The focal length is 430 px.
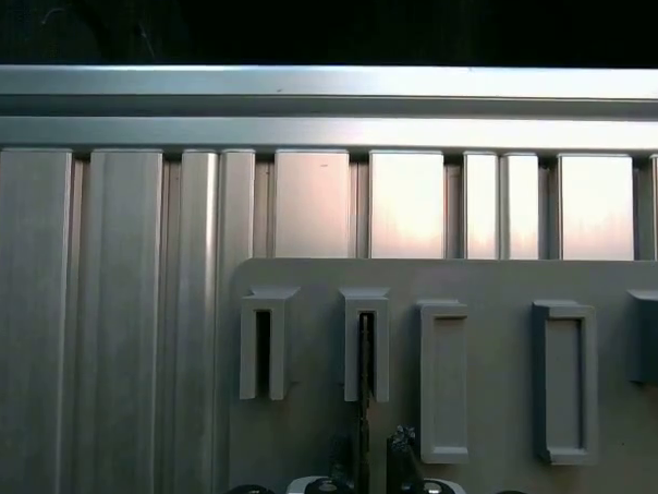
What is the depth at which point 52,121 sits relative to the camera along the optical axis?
17.8 centimetres

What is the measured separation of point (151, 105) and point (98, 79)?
2.4 cm

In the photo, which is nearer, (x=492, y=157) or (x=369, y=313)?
(x=369, y=313)

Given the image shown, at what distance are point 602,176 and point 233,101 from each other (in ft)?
0.517

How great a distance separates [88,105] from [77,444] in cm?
14.1

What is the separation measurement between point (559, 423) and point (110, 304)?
183 mm

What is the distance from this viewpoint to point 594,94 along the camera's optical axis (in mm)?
182

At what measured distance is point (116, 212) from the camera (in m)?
0.177

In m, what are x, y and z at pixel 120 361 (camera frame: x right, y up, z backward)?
(-0.085, -0.047, -0.174)

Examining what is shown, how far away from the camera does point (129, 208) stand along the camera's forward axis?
0.177m

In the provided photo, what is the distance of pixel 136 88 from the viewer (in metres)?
0.180

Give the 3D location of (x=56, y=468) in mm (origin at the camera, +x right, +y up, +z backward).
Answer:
(-112, -91, -173)

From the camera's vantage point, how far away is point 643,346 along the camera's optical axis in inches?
6.55

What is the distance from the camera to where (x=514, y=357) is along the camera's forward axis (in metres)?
0.170

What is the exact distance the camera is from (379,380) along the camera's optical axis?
0.486 ft

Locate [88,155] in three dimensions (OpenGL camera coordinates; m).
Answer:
(-0.101, 0.039, -0.181)

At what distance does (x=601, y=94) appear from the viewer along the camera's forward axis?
0.182 metres

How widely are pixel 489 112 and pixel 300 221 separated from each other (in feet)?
0.302

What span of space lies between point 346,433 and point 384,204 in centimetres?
9.3

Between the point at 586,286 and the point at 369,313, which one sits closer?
the point at 369,313
